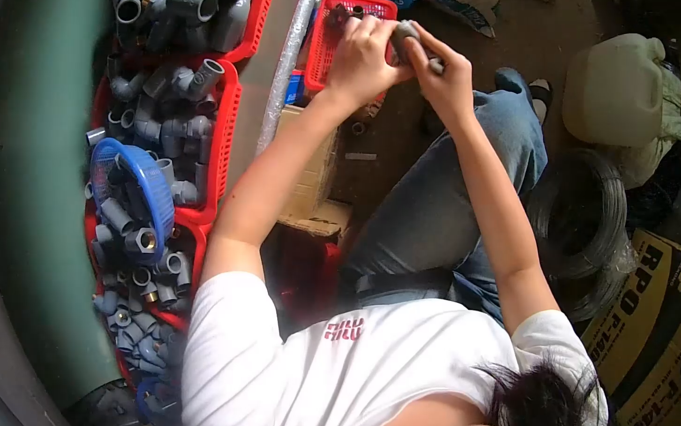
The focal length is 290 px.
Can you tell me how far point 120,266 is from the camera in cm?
37.1

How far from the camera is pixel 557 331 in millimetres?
231

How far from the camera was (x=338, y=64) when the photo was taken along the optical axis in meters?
0.328

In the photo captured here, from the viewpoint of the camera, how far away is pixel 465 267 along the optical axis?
0.458 meters

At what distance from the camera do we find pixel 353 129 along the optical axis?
960 mm

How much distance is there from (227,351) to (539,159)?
0.481 m

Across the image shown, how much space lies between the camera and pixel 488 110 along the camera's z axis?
35.4cm

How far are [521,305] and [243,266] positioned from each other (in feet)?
1.115

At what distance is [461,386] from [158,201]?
35.2 centimetres

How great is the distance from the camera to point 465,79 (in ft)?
0.997

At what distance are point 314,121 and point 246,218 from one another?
5.39 inches

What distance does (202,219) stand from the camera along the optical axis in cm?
33.2

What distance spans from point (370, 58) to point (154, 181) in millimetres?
289

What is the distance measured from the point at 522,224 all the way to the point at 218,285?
0.366m

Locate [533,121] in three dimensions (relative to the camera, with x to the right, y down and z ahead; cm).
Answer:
(29.9, -13.4, 35.5)

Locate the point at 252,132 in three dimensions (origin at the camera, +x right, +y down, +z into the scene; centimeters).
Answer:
(-12.0, -10.9, 37.2)

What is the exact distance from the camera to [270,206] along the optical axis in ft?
1.099

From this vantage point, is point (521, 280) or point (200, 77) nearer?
point (200, 77)

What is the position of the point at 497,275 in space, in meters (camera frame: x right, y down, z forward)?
(0.219, 0.089, 0.354)
